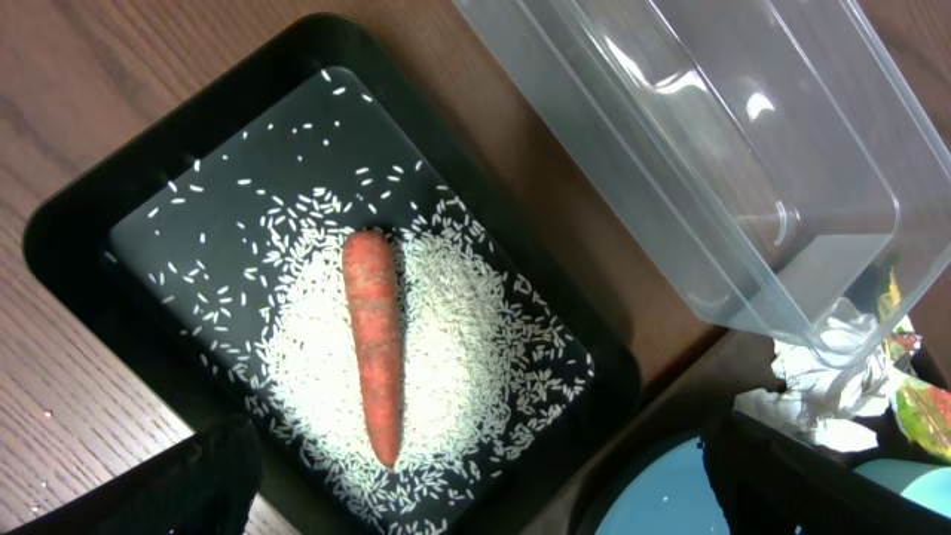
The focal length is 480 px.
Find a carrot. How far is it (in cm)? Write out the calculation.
Pixel: (367, 257)
Opposite edges: (366, 230), (382, 463)
Apparent size = sqrt((382 - 366)**2 + (463 - 230)**2) = 234 px
Actual size ~ 12.8 cm
Depth = focal length * actual size / apparent size = 480 * 12.8 / 234 = 26.3 cm
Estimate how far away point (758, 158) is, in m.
0.336
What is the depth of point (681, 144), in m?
0.325
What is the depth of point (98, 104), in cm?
24.6
